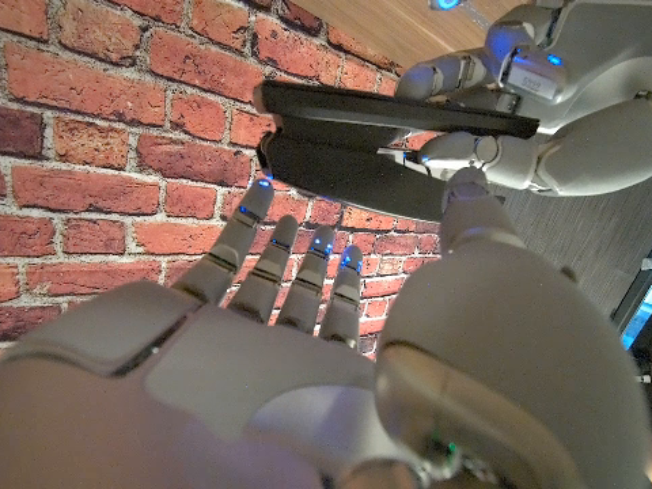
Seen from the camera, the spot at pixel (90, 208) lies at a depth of forty-seven centimetres.
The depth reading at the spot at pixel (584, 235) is one hundred fifty-four centimetres.
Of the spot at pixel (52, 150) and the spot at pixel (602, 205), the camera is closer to the spot at pixel (52, 150).
